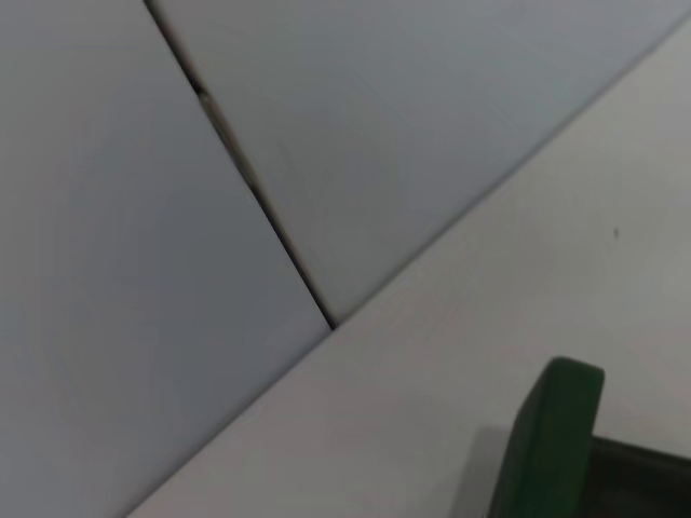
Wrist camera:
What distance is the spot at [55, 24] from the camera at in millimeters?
That's 197 mm.
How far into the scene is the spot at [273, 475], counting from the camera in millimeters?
Looks like 297 mm.
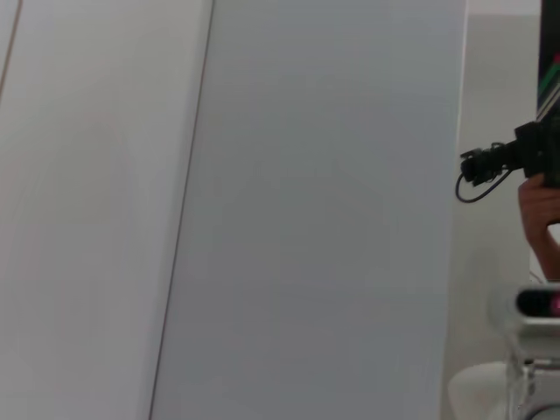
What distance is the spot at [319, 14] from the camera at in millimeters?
That's 818 mm.
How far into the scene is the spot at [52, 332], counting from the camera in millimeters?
Looks like 523 mm.
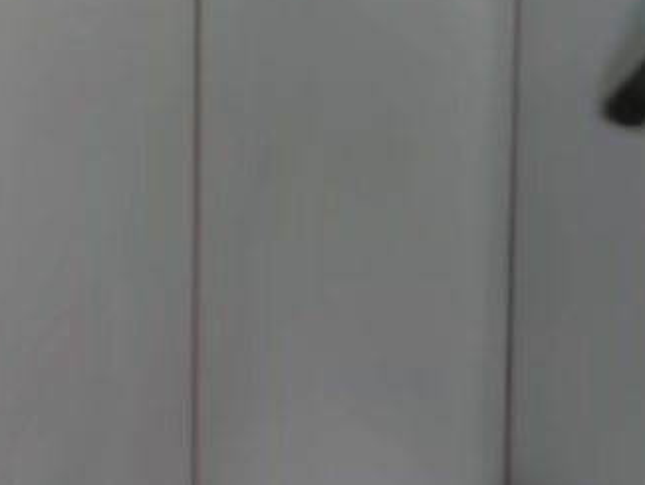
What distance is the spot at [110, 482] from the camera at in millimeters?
That's 556 mm.
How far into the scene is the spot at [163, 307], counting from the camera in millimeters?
Looks like 581 mm.
